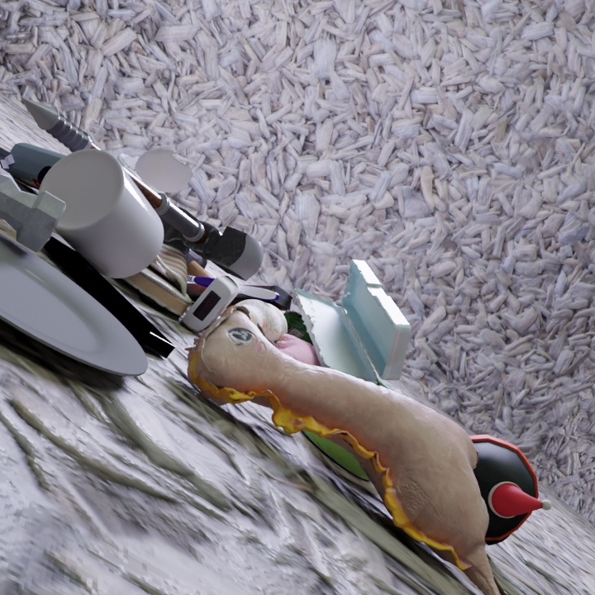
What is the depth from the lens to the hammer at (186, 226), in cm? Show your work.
Edges: (24, 104), (263, 260)
Actual size across the view ≈ 28.4 cm
Apparent size = √((263 − 24)² + (260 − 104)²) = 285 px
Focal length ≈ 760 px
Distance from the camera = focal length × actual size ÷ apparent size = 760 × 28.4 ÷ 285 = 75.7 cm
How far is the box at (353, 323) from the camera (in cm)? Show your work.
Edges: (349, 269), (402, 370)
Actual size across the view ≈ 12.9 cm
Apparent size = √((402 − 349)² + (370 − 269)²) = 114 px
Distance from the camera = focal length × actual size ÷ apparent size = 760 × 12.9 ÷ 114 = 86.0 cm
